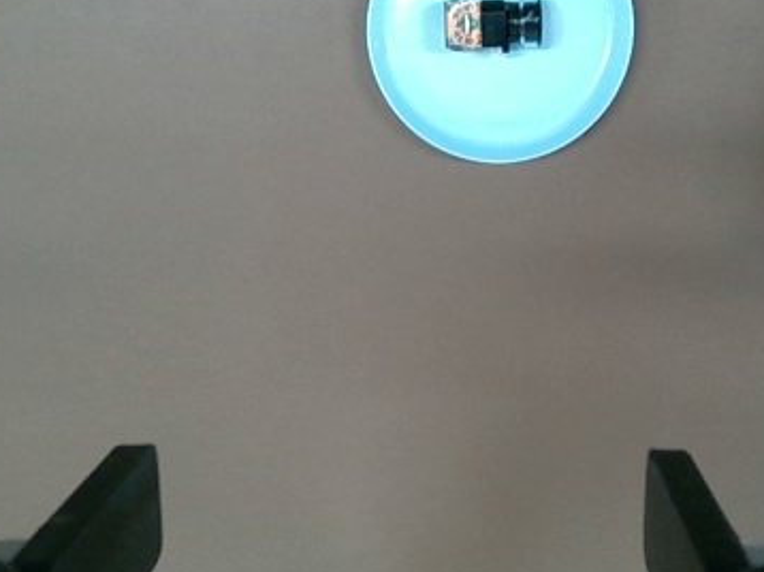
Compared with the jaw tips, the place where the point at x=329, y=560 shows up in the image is lower.
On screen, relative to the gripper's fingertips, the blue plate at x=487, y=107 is higher.
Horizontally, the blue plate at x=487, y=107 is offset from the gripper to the right.
